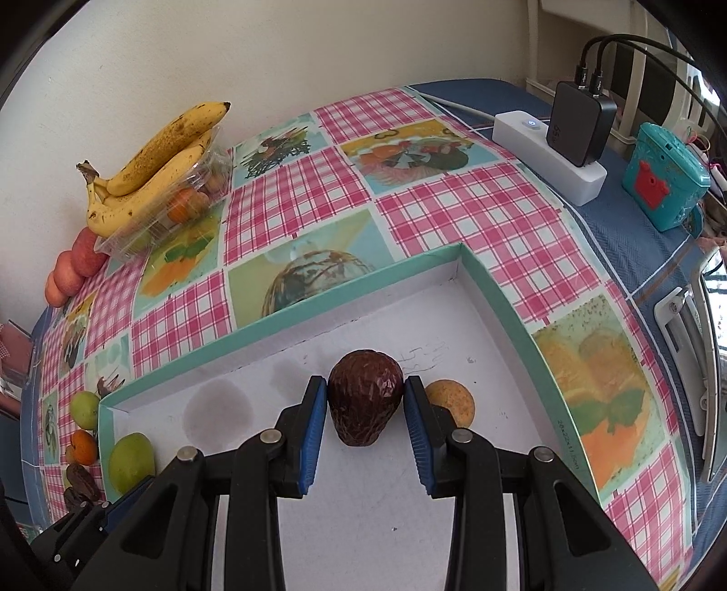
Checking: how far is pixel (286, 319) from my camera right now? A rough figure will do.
Approx. 142 millimetres.
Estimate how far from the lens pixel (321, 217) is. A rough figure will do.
Approx. 193 millimetres.
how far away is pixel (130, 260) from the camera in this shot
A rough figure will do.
Approx. 262 millimetres.
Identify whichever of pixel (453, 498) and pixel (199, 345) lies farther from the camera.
Pixel (199, 345).
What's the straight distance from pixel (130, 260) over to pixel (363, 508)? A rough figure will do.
Approx. 371 millimetres.
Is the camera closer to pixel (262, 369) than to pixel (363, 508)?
No.
